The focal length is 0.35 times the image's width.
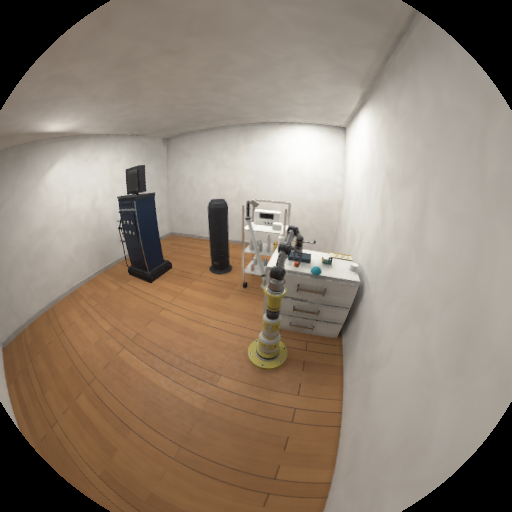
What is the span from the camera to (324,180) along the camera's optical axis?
3.354 meters

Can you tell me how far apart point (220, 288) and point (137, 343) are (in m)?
1.526

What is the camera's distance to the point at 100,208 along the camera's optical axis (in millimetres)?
2661

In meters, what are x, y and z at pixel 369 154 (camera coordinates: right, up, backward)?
(1.336, 1.195, -1.547)

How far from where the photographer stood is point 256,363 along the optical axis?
154.0 cm

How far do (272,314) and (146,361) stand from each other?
147.2cm

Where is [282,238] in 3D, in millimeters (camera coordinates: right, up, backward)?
(316, 208, -2090)

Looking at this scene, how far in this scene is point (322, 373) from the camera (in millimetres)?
1436

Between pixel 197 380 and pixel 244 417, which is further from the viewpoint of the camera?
pixel 197 380

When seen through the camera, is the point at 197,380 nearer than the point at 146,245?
Yes

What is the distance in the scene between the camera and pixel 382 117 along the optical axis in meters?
1.014

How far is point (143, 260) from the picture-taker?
105.32 inches

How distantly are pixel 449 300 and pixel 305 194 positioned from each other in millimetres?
3565

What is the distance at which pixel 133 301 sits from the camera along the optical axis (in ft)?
7.405

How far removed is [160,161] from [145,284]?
3.505 meters

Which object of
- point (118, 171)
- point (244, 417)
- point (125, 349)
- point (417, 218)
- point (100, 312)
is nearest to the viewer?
point (417, 218)

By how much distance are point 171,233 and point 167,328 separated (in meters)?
3.867

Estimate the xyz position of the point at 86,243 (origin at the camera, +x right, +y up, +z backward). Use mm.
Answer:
(-3496, 258, -2463)

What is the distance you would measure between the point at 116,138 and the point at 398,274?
5144 mm

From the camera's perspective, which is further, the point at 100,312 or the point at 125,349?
the point at 100,312

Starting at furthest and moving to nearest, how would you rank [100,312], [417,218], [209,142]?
[209,142]
[100,312]
[417,218]

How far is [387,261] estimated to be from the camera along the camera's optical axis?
111.1 centimetres

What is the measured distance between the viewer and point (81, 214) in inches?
87.86
